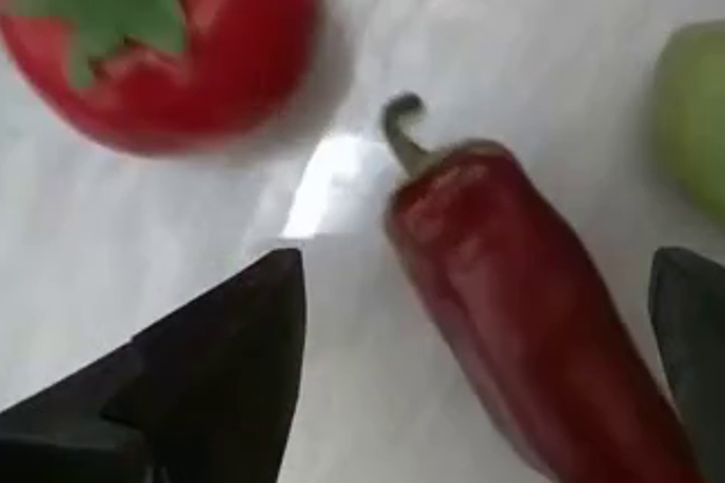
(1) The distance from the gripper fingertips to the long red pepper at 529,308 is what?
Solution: Close to 62 millimeters.
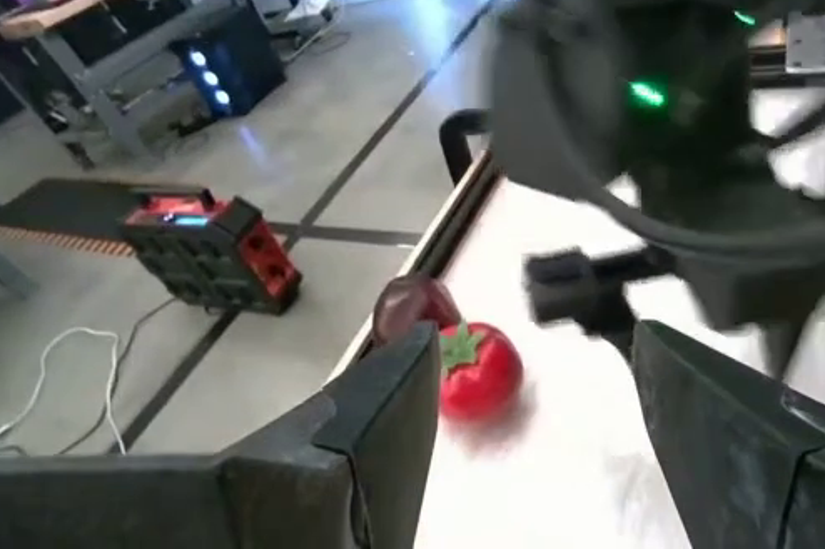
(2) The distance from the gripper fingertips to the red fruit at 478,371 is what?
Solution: Close to 239 millimeters.
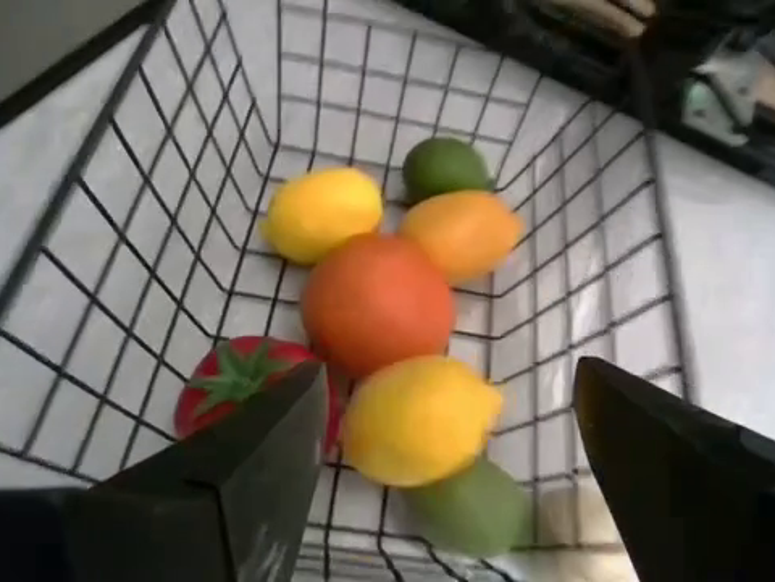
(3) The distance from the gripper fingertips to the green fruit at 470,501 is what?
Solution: Close to 127 millimeters.
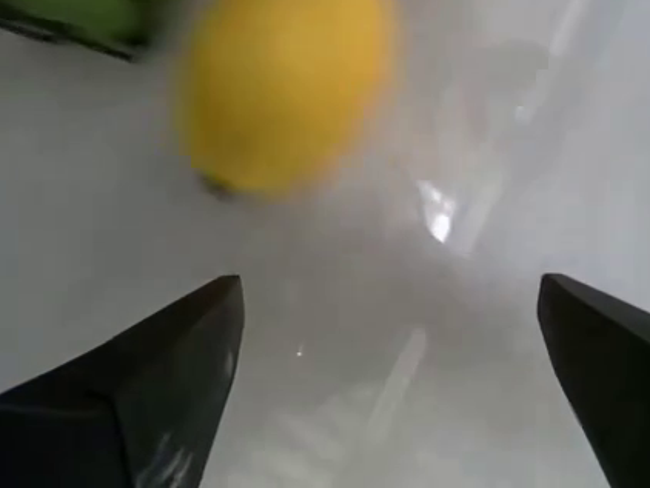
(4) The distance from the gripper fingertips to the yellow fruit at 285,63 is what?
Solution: Close to 58 millimeters.
